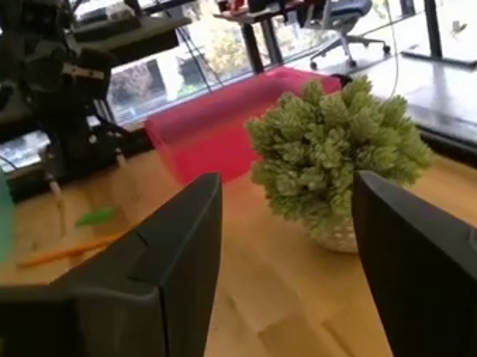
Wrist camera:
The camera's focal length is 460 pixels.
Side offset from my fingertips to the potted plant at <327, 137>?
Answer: right by 4.8 cm
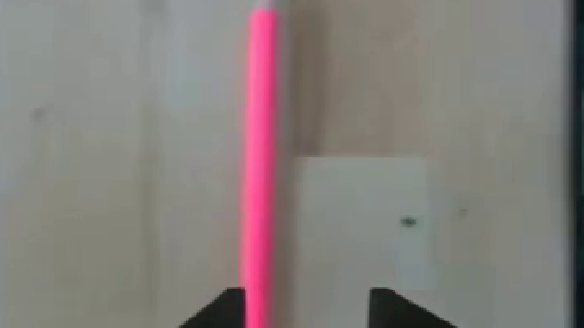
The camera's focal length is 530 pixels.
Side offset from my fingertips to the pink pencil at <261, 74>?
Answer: left by 1.2 cm
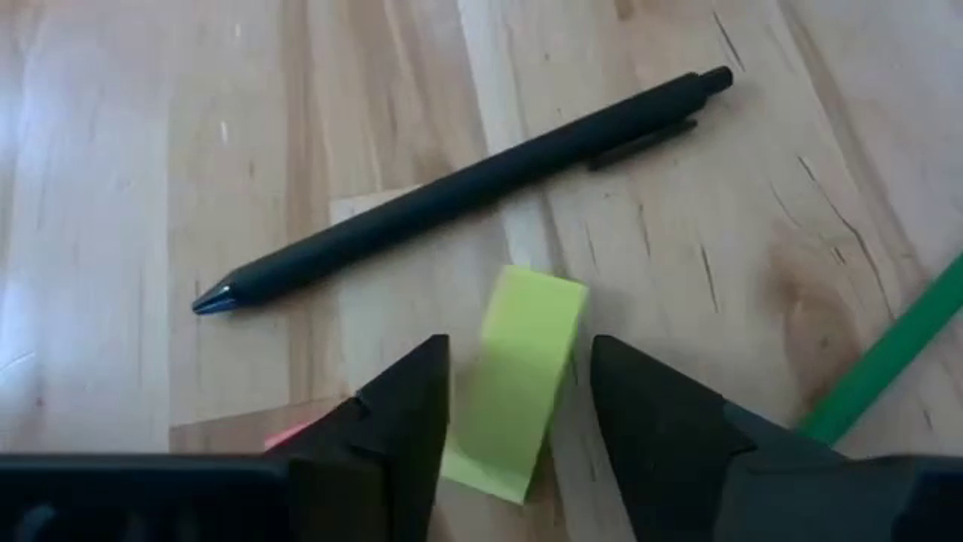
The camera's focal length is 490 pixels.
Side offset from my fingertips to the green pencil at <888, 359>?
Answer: right by 7.9 cm
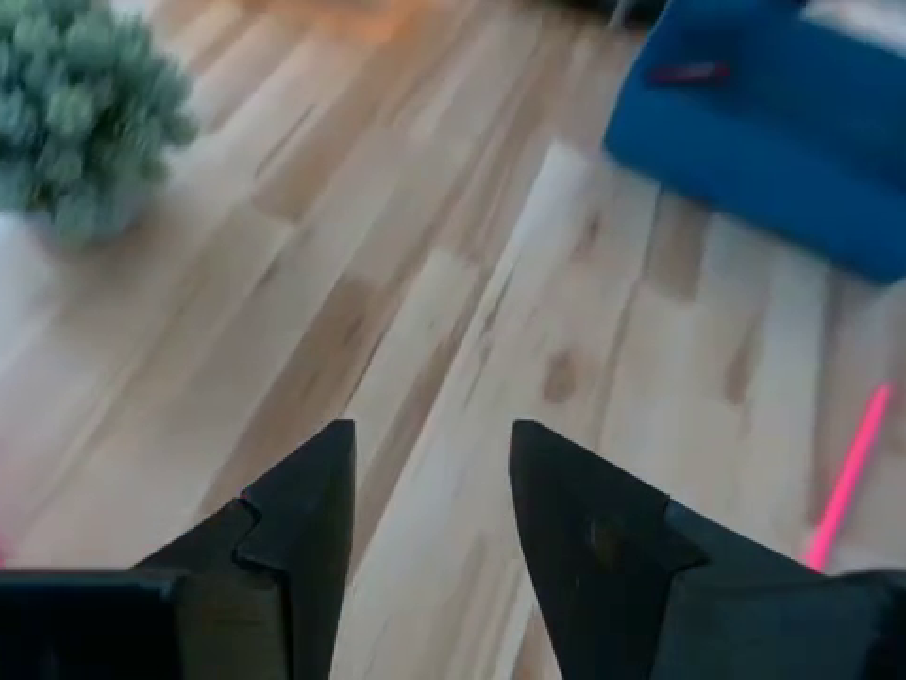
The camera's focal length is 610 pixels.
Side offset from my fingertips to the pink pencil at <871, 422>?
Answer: right by 29.4 cm
